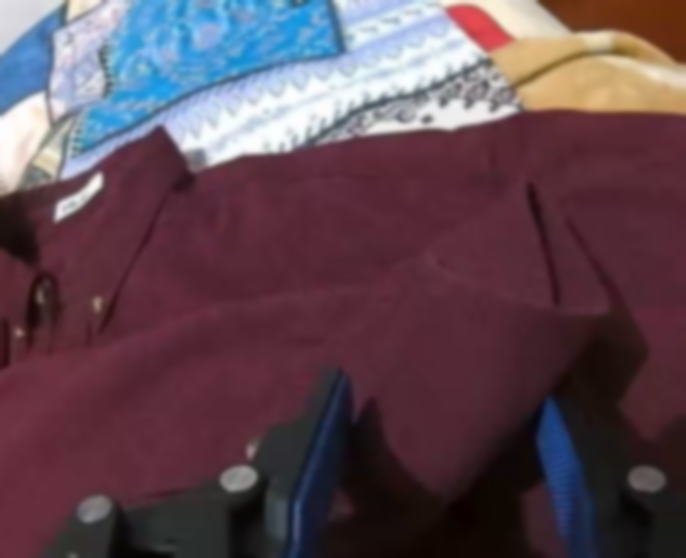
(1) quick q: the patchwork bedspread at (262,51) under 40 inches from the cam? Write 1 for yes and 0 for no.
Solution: 1
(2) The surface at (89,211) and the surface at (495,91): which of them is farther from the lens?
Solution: surface at (89,211)
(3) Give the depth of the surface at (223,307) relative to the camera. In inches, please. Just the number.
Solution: 8.8
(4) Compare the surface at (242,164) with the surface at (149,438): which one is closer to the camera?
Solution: surface at (149,438)
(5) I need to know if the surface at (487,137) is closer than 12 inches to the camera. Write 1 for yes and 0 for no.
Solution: 1
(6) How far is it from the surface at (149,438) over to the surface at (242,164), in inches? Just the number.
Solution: 6.2
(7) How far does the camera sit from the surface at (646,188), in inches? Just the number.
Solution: 6.2
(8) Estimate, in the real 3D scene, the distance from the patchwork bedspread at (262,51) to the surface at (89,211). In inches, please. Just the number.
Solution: 7.7
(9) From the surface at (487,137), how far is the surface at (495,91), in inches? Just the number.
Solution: 1.8
